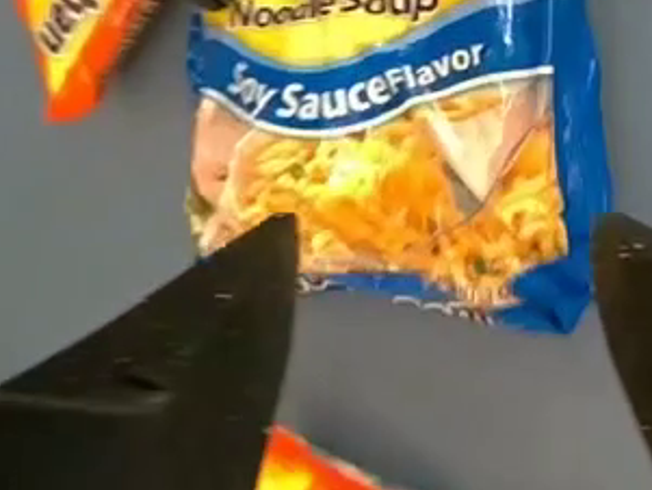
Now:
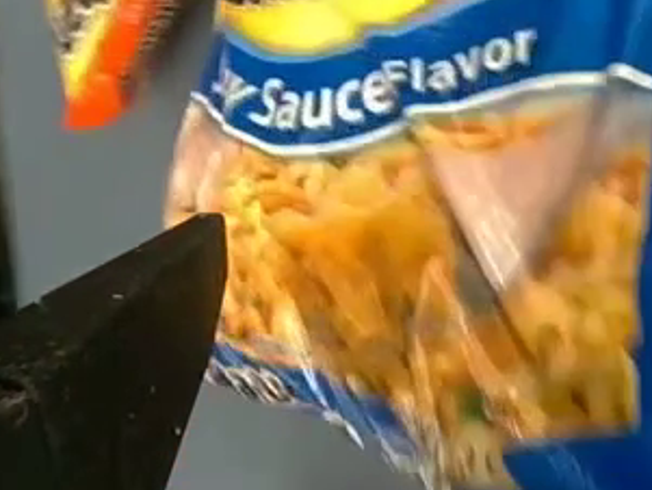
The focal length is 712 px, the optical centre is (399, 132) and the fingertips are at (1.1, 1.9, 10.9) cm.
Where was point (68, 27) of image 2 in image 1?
[59, 29]
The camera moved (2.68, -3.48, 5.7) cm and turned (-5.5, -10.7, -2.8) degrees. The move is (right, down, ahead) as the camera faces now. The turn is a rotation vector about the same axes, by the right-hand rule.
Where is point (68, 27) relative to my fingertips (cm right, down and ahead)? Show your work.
In image 1: (59, 29)
Lens distortion: small
With the camera's turn undone = (59, 29) rotated by (5.5, 10.7, 2.8) degrees = (212, -45)
Parallax in x = 212 - 68 = 144 px
Pixels from centre = 212 - 399 = -187 px
Depth = (focal length · move right - pixels from centre · move ahead) / parallax = (712 · 2.68 - (-187) · 5.7) / 144 = (1908.16 - (-1065.9)) / 144 = 2974.06 / 144 = 20.7 cm
Right of the camera = (x - centre x) · depth / focal length = (68 - 399) · 20.7 / 712 = -9.6 cm
Down from the camera = (y - centre y) · depth / focal length = (27 - 132) · 20.7 / 712 = -3.1 cm
From the fingertips = (right, down, depth) - fingertips = (-9.6, -3.1, 20.7) - (1.1, 1.9, 10.9) = (-10.7, -5.0, 9.8) cm
Between the fingers? no
